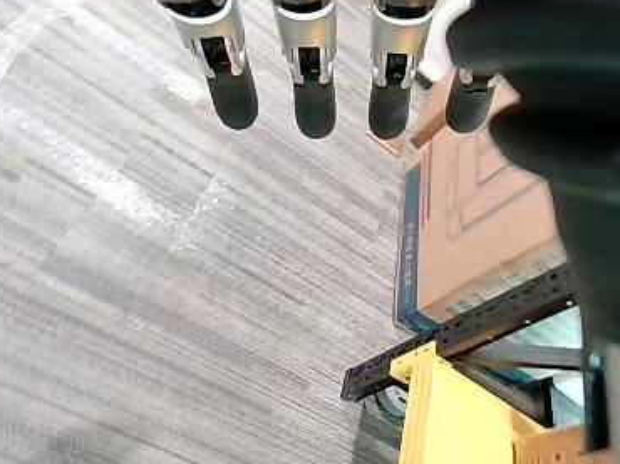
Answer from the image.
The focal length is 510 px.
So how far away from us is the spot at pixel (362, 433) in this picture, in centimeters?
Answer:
79.7
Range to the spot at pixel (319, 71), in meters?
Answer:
0.161
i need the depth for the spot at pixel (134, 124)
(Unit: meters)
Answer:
0.852
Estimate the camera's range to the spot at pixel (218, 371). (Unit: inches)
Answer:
28.1
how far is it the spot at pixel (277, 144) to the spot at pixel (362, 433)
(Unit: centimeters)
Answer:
55.3
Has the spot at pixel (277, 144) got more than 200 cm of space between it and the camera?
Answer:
No.
